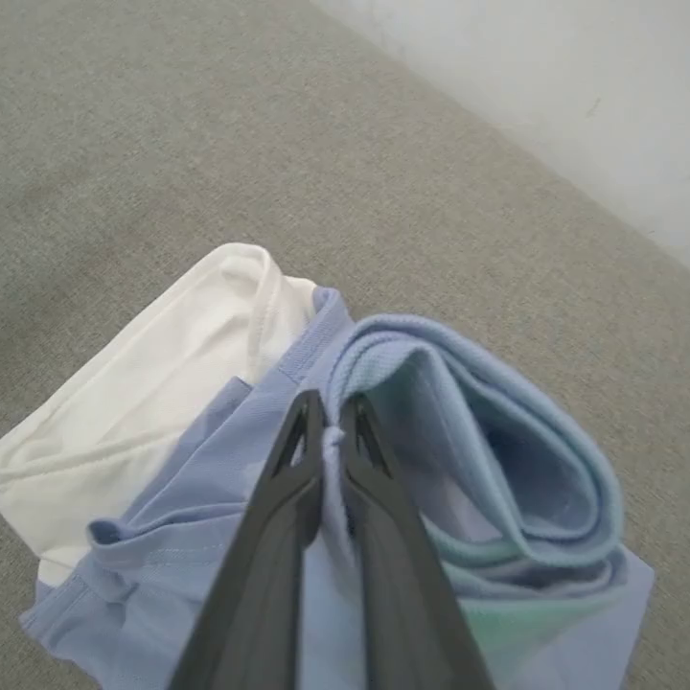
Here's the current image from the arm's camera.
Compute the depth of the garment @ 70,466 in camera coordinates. 8.1 inches
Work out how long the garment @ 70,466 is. 6.7 inches
